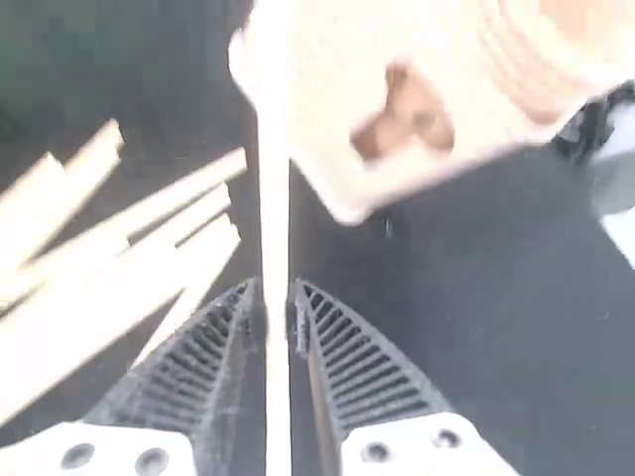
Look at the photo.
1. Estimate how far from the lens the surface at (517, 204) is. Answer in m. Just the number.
0.373
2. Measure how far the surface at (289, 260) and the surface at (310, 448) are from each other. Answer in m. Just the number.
0.115
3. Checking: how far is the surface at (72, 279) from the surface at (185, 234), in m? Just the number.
0.061
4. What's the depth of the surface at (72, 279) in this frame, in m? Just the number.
0.234
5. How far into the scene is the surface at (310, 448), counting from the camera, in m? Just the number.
0.273
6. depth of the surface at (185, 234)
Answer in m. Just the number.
0.260
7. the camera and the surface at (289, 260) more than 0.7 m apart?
No.
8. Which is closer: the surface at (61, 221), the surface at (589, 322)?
surface at (61, 221)
